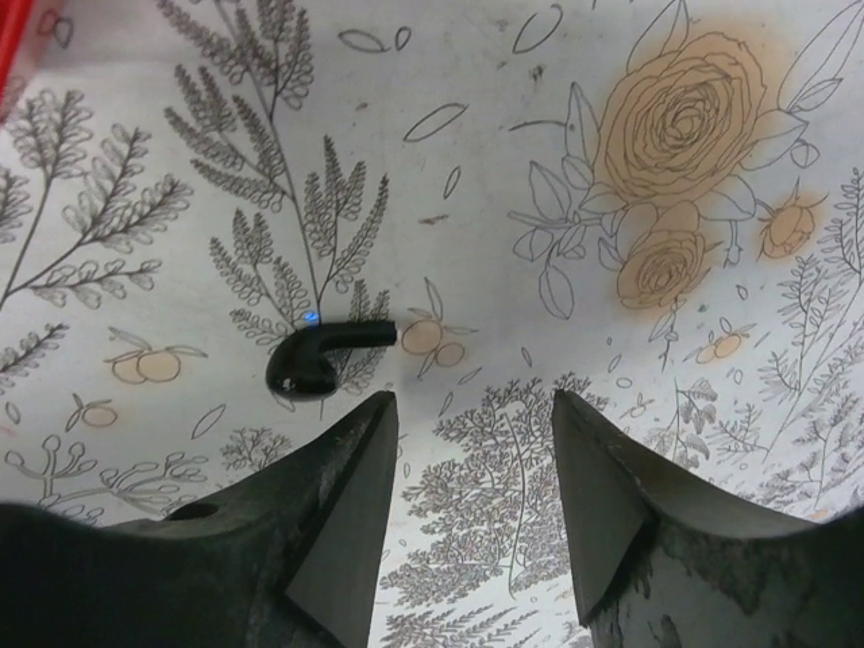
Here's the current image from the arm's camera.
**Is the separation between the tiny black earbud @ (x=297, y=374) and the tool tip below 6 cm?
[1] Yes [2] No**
[1] Yes

